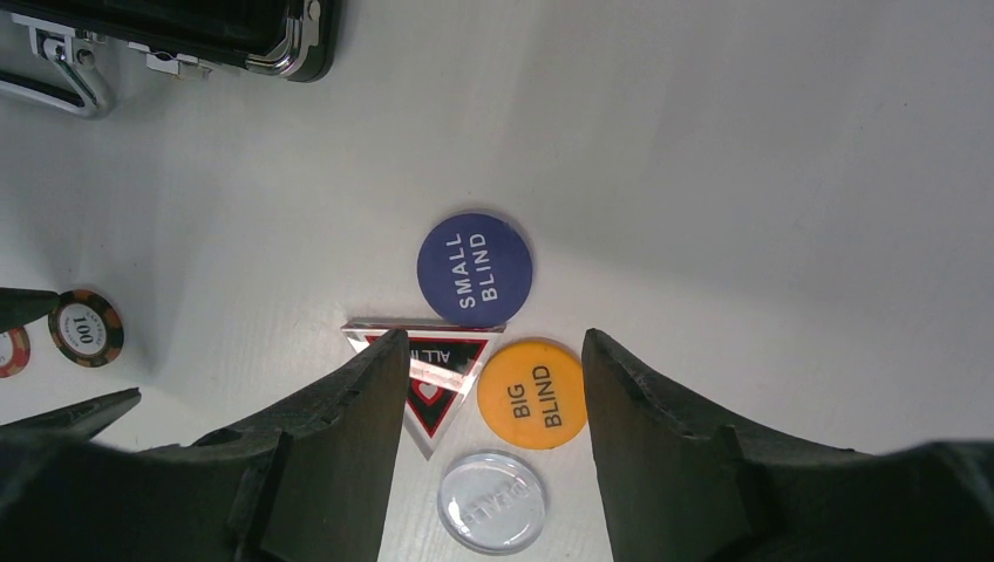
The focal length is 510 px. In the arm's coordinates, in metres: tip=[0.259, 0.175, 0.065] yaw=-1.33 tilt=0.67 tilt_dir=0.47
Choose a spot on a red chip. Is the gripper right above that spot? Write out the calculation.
Red chip: pixel (15, 344)
Spot straight below the gripper: (521, 289)
Offset right in the image ≈ -0.260 m
Offset up in the image ≈ -0.041 m
Image right, in the arm's axes = (cos(yaw), sin(yaw)) = (cos(-1.33), sin(-1.33)) = (0.238, -0.971)
Image up, in the arm's axes = (-sin(yaw), cos(yaw)) = (0.971, 0.238)
Move = offset right × image right + offset up × image up = -0.260 × (0.238, -0.971) + (-0.041) × (0.971, 0.238) = (-0.102, 0.243) m
Target = tip + move = (0.259, 0.175) + (-0.102, 0.243) = (0.157, 0.418) m
Length of the move = √((-0.102)² + 0.243²) = 0.264 m
Lined up (within 0.02 m)? 0.264 ≥ 0.02, so no
